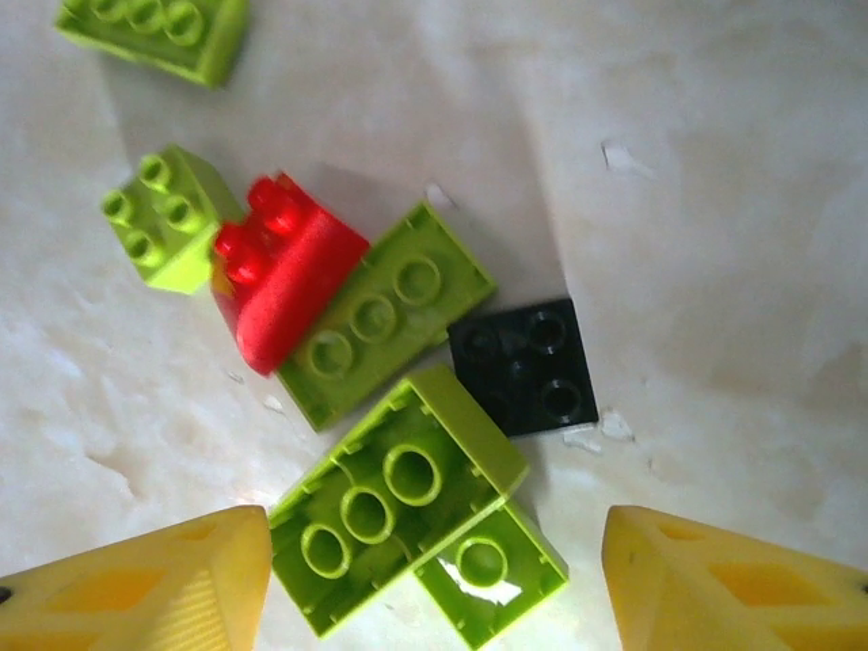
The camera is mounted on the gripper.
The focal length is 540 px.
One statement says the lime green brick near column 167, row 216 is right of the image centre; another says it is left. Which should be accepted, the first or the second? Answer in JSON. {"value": "the second"}
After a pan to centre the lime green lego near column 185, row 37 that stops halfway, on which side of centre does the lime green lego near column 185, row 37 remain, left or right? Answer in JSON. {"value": "left"}
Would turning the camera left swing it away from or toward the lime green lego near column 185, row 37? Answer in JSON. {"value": "toward"}
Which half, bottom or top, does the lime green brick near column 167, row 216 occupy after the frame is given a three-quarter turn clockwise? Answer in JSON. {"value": "bottom"}
